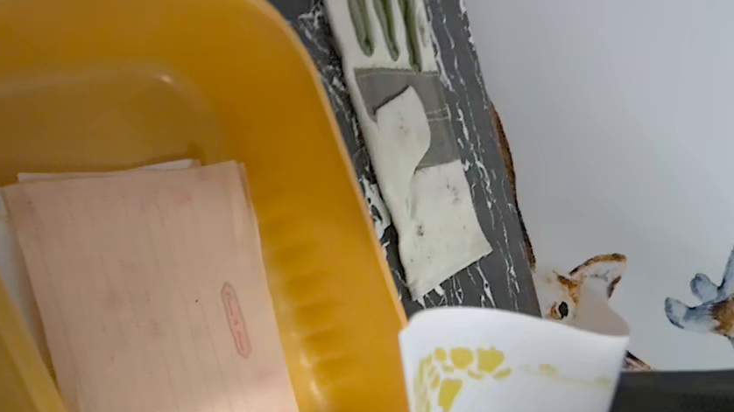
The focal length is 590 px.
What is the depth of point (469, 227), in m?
0.508
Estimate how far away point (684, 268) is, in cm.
60.7
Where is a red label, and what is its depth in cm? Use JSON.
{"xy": [229, 294], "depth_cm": 25.4}
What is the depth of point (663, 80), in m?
0.589
